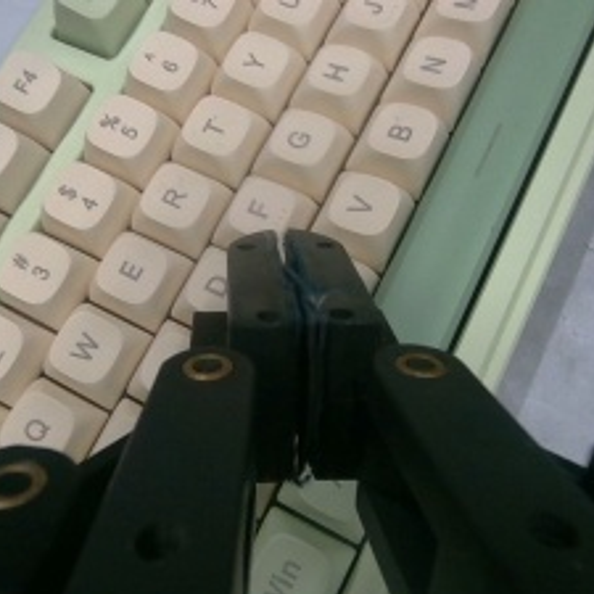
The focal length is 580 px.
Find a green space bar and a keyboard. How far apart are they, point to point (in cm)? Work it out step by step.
Green space bar: at (426, 289), depth ≈ 11.3 cm
Keyboard: at (183, 125), depth ≈ 12.9 cm
Gap in the image plane ≈ 6.3 cm
Depth gap = 12.9 − 11.3 = 1.6 cm
Total distance = √(gap in the image plane² + depth gap²) = √(6.3² + 1.6²) = 6.5 cm
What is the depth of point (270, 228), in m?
0.121
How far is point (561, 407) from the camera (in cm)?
12.8
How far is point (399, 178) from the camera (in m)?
0.121
